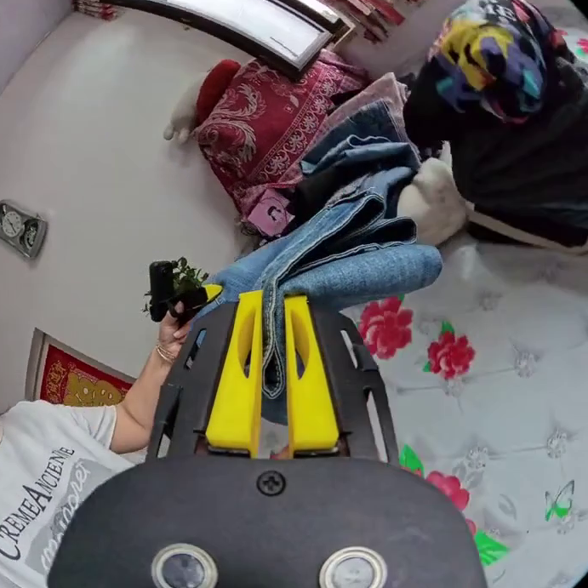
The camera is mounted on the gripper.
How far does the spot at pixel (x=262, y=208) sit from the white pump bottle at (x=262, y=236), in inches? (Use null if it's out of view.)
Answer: null
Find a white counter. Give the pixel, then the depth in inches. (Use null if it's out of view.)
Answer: null
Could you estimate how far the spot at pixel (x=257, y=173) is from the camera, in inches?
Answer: About 53.0 inches from the camera.
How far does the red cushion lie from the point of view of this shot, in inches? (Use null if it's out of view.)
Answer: It's about 46.2 inches away.
